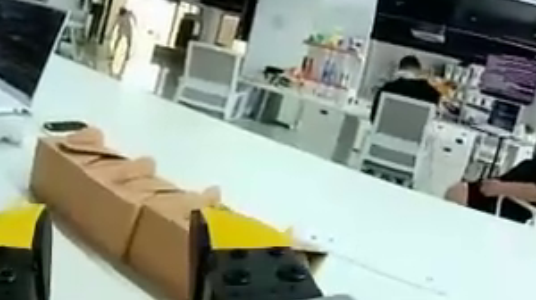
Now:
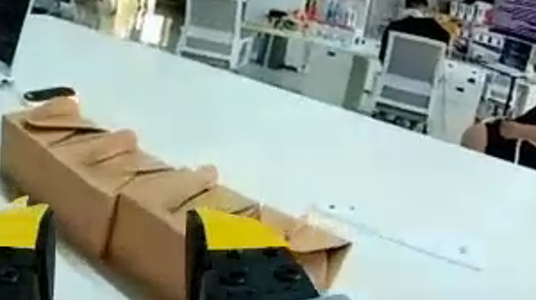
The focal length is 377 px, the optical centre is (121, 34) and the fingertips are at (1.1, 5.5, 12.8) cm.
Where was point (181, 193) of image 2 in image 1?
[192, 208]
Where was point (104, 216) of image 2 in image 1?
[129, 224]
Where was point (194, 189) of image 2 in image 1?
[202, 206]
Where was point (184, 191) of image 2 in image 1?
[195, 207]
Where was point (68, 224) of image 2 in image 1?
[93, 231]
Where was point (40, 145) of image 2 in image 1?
[74, 164]
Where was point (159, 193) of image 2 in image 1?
[175, 207]
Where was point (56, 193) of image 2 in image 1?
[85, 205]
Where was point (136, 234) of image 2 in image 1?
[153, 241]
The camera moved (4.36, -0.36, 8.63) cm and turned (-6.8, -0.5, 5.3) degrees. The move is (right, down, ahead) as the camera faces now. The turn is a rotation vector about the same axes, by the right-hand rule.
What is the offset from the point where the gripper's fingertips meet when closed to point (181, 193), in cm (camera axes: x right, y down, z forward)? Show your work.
In image 1: (192, 208)
Lens distortion: too large to triangulate
Depth ≈ 30.4 cm
Right of the camera ≈ 5.2 cm
Down from the camera ≈ 13.9 cm
From the fingertips = (right, down, depth) - fingertips = (5.2, 13.9, 30.4) - (1.1, 5.5, 12.8) = (4.1, 8.4, 17.6) cm
Between the fingers? no
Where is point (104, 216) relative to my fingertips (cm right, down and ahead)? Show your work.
In image 1: (129, 224)
Lens distortion: too large to triangulate
Depth ≈ 30.3 cm
Right of the camera ≈ -1.5 cm
Down from the camera ≈ 16.1 cm
From the fingertips = (right, down, depth) - fingertips = (-1.5, 16.1, 30.3) - (1.1, 5.5, 12.8) = (-2.6, 10.6, 17.5) cm
Between the fingers? no
